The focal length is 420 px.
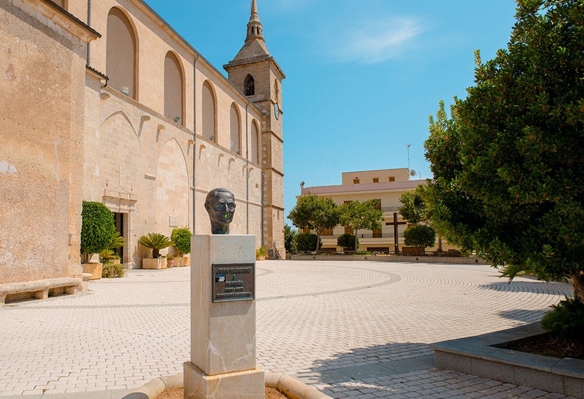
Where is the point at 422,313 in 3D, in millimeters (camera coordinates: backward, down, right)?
(-8062, 2187, 2481)

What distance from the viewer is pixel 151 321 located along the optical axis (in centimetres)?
720

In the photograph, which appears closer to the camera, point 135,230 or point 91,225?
point 91,225

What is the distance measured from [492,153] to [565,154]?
2.08 feet

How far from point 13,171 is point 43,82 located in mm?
2304

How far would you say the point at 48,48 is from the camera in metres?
9.92

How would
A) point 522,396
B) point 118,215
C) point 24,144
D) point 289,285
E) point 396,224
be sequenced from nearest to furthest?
point 522,396
point 24,144
point 289,285
point 118,215
point 396,224

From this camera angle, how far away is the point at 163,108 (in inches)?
885

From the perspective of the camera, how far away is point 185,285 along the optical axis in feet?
41.9

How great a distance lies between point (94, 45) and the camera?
1717cm

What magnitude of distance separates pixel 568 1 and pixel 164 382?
17.8 feet

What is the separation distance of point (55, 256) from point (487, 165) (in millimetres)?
9407

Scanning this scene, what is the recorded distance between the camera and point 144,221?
1972 centimetres

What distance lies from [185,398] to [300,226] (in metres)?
35.1

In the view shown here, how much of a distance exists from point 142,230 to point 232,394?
1746 cm

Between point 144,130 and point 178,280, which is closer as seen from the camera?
point 178,280

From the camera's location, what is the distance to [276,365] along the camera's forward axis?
474 centimetres

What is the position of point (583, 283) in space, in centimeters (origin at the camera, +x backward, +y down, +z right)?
(-457, 91, 316)

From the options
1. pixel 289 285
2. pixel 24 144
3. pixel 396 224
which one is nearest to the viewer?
pixel 24 144

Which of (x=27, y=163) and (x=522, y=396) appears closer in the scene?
(x=522, y=396)

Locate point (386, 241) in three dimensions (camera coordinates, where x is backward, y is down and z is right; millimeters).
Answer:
(-47094, 4693, 10584)

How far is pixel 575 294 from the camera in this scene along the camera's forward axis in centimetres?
498

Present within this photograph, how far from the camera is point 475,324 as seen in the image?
7047 mm
